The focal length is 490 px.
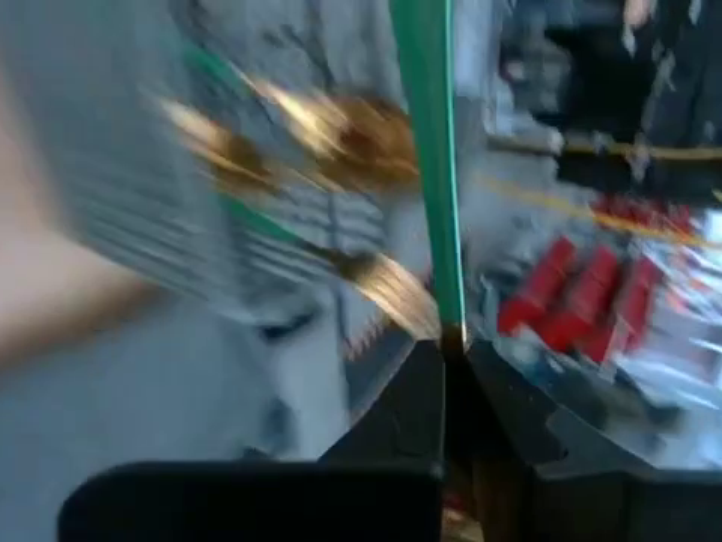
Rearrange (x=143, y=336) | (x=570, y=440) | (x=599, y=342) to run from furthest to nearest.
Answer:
1. (x=599, y=342)
2. (x=143, y=336)
3. (x=570, y=440)

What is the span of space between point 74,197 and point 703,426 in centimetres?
397.5

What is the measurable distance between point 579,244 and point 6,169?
12.868 feet

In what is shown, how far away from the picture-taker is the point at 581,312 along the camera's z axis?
3193 mm

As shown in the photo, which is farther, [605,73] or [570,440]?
[605,73]

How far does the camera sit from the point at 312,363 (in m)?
0.473

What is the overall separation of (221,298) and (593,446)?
17.8cm

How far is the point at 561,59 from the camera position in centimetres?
247.8

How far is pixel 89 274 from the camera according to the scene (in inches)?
11.80

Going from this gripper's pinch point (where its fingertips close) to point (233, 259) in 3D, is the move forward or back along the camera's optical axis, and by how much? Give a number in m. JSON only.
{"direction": "forward", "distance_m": 0.112}

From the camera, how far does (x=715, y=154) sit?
2.052 meters

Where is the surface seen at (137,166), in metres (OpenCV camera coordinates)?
(-0.087, -0.041, 0.198)

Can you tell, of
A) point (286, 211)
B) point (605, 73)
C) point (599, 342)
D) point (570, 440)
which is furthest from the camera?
point (599, 342)

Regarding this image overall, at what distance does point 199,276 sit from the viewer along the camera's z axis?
209 mm

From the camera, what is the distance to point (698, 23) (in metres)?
2.087

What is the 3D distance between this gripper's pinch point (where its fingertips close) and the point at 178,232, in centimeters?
13.8

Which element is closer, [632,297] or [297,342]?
[297,342]

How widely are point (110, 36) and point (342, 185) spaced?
0.101m

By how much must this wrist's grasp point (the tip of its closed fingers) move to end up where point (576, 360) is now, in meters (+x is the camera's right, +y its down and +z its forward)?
(1.551, 0.631, 3.287)

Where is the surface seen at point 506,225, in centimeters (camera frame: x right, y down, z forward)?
(117.3, -37.0, 382.4)

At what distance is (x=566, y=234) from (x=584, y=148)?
141.2cm

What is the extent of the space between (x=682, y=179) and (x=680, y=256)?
144.6 cm

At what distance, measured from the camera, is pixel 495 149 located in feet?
9.414

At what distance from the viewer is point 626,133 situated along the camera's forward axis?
2320 millimetres

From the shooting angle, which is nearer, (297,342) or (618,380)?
(297,342)

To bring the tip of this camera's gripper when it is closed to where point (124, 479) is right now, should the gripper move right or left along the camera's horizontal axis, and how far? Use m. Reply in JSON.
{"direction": "left", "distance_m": 0.037}

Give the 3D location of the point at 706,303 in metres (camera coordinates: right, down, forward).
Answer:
(2.380, 0.222, 3.130)
